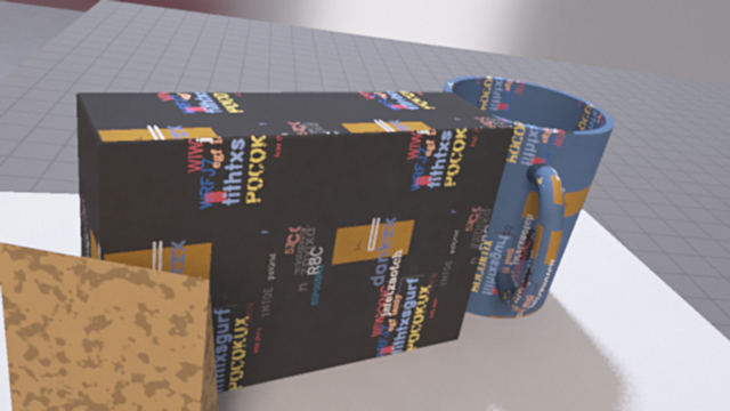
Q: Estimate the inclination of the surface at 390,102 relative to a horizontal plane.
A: approx. 0 deg
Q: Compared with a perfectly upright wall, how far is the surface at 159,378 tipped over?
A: approx. 0 deg
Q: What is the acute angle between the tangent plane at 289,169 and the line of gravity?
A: approx. 0 deg
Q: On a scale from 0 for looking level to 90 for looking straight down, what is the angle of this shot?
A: approx. 26 deg
